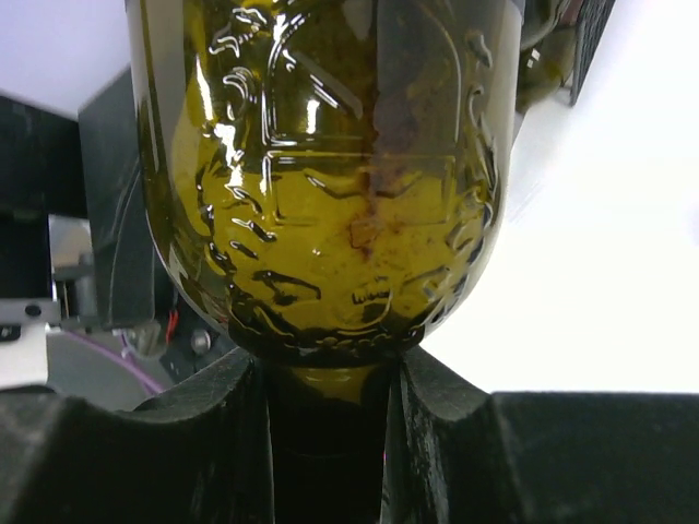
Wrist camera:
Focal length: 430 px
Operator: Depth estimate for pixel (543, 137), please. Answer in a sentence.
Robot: I'd say 391 millimeters.
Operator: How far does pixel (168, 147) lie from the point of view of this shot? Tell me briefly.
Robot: About 77 millimeters from the camera.
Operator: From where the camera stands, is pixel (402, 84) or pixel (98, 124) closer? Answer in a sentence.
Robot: It looks like pixel (402, 84) is nearer.
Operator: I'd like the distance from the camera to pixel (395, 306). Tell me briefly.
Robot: Depth: 82 millimeters.
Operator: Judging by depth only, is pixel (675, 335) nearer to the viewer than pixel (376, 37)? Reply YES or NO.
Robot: NO
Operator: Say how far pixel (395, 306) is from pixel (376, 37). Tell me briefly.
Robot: Just about 46 millimeters.
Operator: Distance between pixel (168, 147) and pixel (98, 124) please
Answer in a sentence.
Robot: My estimate is 139 millimeters.
